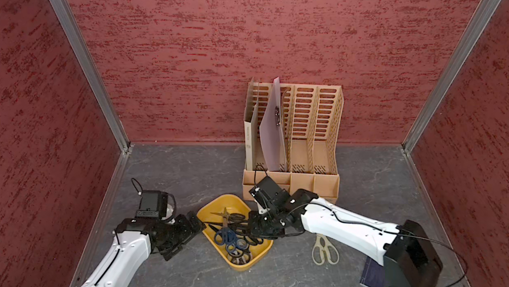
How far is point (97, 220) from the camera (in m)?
1.06
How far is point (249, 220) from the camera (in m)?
0.77
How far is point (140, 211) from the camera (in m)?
0.68
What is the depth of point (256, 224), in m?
0.77
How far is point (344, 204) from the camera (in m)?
1.06
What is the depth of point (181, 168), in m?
1.15
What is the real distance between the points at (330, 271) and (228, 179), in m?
0.48
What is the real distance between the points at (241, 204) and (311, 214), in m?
0.42
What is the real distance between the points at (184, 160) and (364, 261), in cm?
74.6
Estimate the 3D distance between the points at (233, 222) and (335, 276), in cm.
35.5
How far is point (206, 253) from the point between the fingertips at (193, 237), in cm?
9.6
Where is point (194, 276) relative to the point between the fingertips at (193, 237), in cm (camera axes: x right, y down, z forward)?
-0.2, 12.1, 2.1
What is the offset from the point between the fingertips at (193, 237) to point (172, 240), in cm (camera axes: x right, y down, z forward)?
-2.5, -2.0, -12.7
